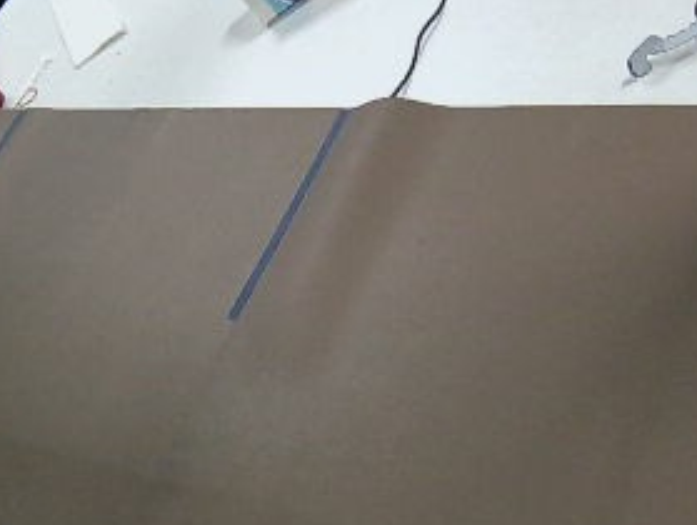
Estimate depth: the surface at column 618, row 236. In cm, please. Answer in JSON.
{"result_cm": 68.2}
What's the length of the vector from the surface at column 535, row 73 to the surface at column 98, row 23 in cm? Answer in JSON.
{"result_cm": 62.1}
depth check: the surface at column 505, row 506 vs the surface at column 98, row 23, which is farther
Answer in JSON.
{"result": "surface at column 98, row 23"}
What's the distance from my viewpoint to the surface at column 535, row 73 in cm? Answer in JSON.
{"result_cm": 96.6}
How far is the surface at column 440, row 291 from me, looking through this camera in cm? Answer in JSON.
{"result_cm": 72.0}
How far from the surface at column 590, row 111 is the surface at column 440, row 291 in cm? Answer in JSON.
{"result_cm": 15.5}
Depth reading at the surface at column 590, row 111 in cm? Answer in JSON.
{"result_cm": 75.5}
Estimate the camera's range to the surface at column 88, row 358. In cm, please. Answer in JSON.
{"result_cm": 84.3}
